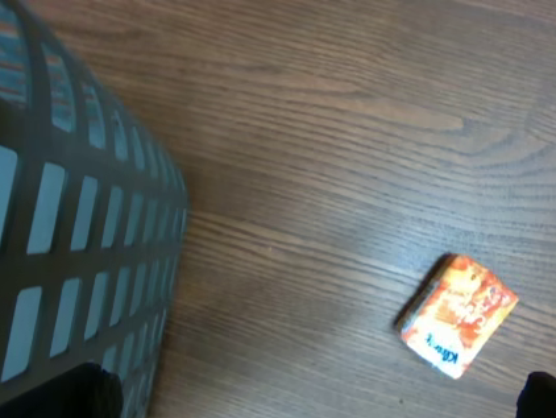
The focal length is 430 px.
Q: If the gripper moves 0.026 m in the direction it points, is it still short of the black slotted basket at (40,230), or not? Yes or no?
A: Yes.
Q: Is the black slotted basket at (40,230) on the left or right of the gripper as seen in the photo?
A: Left.
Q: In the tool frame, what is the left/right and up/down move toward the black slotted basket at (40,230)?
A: Left 0.077 m; up 0.022 m.
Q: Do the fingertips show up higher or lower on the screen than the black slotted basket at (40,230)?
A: Lower.
